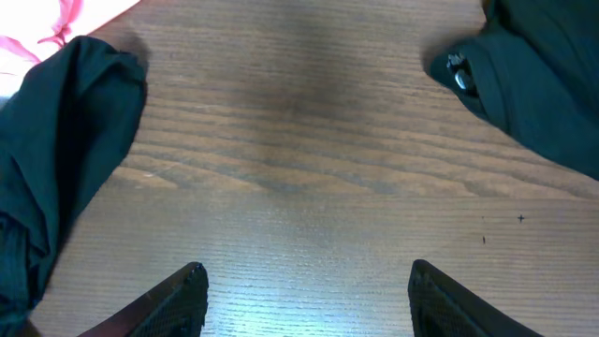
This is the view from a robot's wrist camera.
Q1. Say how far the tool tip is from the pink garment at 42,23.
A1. The pink garment is 28 cm away.

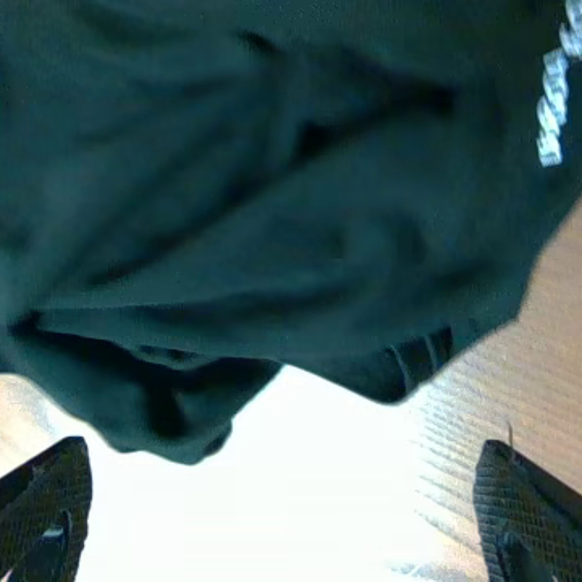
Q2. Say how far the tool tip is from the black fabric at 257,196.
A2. The black fabric at 257,196 is 11 cm away.

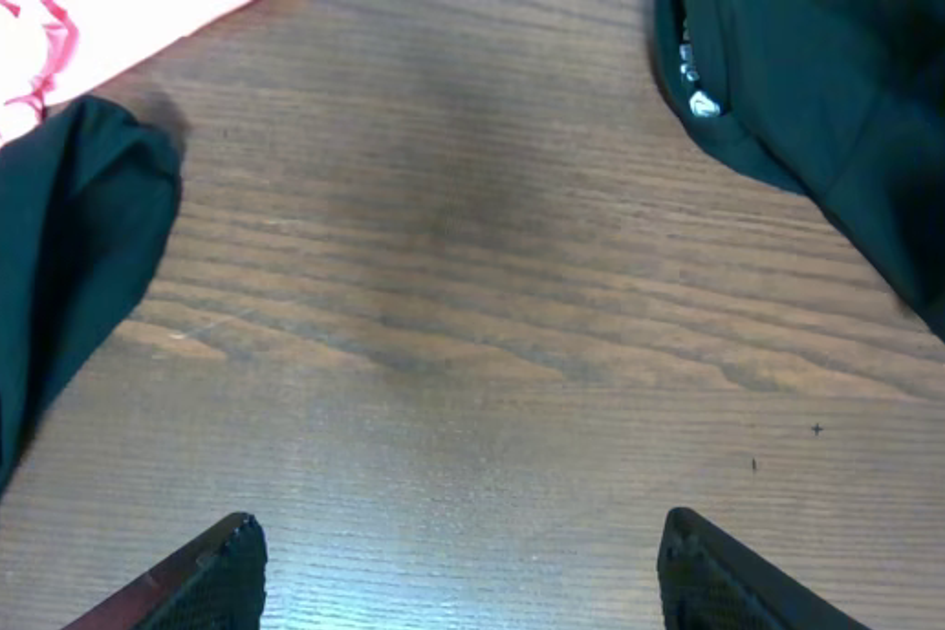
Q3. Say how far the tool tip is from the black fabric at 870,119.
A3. The black fabric at 870,119 is 33 cm away.

